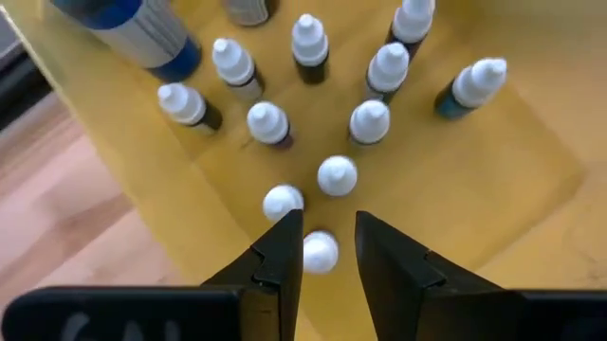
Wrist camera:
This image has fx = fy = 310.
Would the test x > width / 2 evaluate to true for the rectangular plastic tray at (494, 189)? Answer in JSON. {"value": "yes"}
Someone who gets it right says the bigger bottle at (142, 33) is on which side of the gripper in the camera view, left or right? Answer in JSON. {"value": "left"}
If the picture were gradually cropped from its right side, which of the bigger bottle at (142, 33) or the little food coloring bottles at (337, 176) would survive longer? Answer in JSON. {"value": "the bigger bottle"}
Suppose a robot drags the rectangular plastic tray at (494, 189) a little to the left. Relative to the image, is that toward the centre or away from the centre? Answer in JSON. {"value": "toward the centre"}
